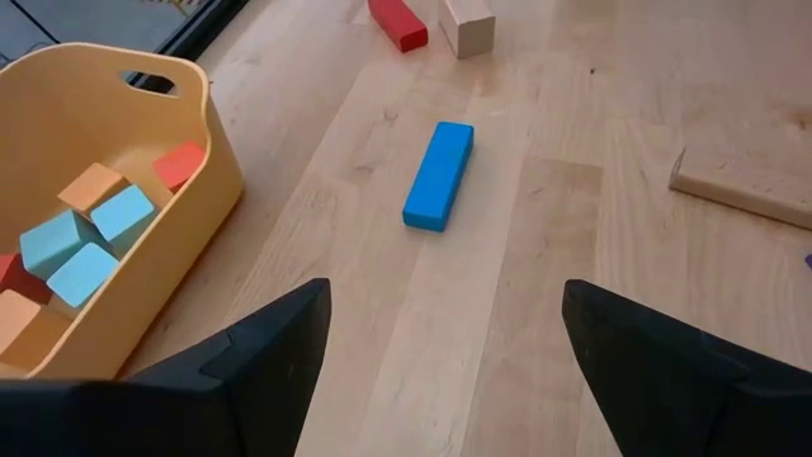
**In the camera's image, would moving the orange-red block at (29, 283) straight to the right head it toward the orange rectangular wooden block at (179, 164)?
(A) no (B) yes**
(B) yes

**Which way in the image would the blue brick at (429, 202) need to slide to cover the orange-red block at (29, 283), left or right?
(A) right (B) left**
(B) left

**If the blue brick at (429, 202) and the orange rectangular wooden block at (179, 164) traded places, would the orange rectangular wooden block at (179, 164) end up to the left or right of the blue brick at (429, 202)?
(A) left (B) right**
(B) right

